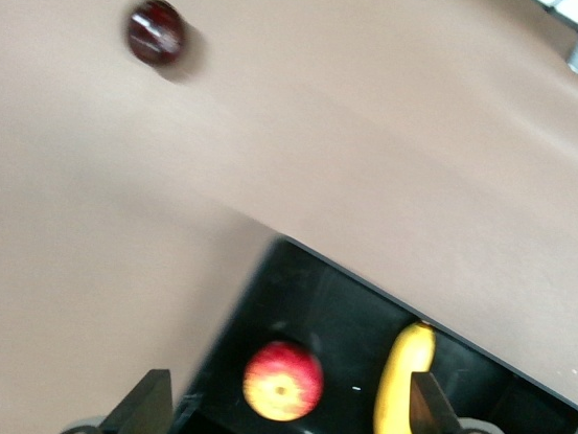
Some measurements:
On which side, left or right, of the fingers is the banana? right
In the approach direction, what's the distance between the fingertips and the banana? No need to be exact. approx. 25 cm
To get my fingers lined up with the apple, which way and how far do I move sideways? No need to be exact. left by 2 cm
